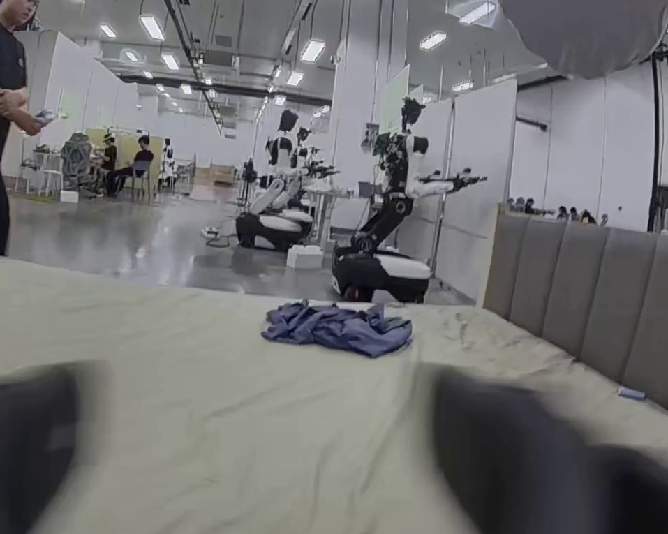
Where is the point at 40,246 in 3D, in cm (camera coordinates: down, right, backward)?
(-9.3, -248.9, -277.2)

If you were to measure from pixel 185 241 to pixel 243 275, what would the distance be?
53.03 inches

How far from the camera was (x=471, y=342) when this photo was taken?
3.418ft

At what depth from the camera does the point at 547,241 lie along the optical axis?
3.631ft

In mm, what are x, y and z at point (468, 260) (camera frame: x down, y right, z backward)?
(-31, 1139, -3296)

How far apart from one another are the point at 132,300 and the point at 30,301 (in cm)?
26.3

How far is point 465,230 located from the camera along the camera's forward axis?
3.36m

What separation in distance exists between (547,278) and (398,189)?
6.354 feet

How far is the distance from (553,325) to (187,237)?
13.238ft

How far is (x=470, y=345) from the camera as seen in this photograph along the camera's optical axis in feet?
3.34

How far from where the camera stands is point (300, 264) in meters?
3.71

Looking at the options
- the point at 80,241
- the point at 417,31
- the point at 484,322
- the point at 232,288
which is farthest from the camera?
the point at 417,31

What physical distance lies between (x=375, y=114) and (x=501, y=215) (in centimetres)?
549.4

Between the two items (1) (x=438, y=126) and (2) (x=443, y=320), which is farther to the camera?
(1) (x=438, y=126)

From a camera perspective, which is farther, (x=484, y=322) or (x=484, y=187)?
(x=484, y=187)

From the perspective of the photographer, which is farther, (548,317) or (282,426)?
(548,317)

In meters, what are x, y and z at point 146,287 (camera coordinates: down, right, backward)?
(0.072, -0.524, -1.043)

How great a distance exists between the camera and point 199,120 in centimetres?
722.4

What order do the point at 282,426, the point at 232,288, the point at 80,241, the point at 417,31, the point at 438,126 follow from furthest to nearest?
the point at 417,31 → the point at 438,126 → the point at 80,241 → the point at 232,288 → the point at 282,426

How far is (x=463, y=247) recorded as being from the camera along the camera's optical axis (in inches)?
133.17

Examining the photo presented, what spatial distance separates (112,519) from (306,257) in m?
3.41

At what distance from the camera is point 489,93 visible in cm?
296.4

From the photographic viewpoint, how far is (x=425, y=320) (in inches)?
46.60
